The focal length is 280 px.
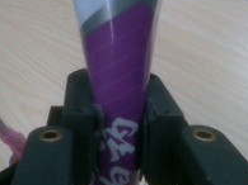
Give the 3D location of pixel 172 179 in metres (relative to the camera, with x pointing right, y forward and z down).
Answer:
(0.013, 0.083, 0.025)

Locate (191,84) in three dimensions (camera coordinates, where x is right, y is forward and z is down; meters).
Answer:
(0.077, 0.335, -0.010)

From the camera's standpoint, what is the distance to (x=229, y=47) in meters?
0.372

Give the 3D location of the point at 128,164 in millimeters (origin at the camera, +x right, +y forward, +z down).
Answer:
(1, 85, 21)

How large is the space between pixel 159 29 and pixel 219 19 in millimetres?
87

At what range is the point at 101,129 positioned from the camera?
0.081 metres

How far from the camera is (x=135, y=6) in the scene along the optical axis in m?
0.071

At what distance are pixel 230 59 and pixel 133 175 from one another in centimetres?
30.7

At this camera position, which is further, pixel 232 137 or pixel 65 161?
pixel 232 137

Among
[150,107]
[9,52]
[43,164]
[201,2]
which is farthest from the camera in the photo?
[201,2]

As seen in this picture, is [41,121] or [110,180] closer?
[110,180]

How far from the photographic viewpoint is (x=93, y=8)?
7.1cm

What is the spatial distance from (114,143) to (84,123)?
0.044ft

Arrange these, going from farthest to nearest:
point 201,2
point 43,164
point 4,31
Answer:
point 201,2
point 4,31
point 43,164

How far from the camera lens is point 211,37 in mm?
385

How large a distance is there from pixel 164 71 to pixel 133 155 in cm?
27.1

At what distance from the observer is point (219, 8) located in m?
0.427

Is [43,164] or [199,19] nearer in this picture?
[43,164]

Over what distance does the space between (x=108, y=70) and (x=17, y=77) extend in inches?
11.88

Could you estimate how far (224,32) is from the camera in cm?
39.2

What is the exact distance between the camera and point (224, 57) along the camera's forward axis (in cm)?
36.0

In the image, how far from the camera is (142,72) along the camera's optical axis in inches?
3.11
